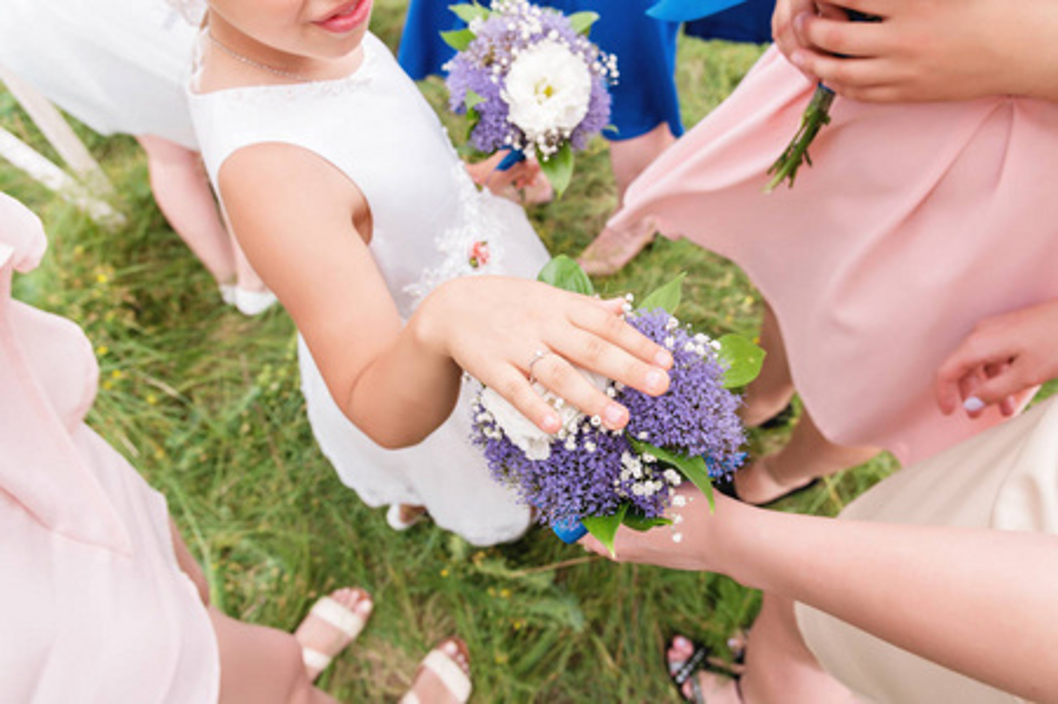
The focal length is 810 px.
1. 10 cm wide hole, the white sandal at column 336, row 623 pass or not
Yes
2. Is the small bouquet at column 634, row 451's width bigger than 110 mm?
Yes
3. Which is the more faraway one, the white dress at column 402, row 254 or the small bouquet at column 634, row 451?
white dress
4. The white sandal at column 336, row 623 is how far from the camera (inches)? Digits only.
44.0
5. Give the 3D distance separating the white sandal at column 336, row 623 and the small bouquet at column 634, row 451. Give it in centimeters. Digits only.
75.1
